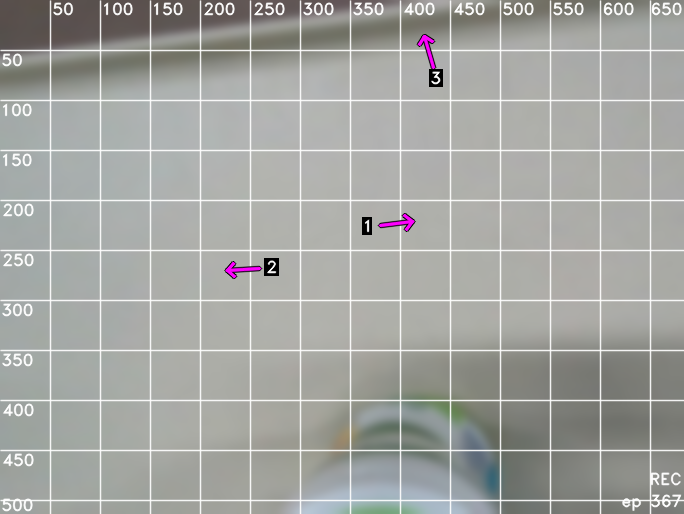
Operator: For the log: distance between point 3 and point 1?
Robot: Somewhere around 5.5 centimeters.
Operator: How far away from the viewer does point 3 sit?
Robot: 20.9 centimeters from the camera.
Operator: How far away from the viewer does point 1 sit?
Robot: Around 21.1 centimeters.
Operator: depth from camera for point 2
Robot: Point 2 sits about 22.1 centimeters away.
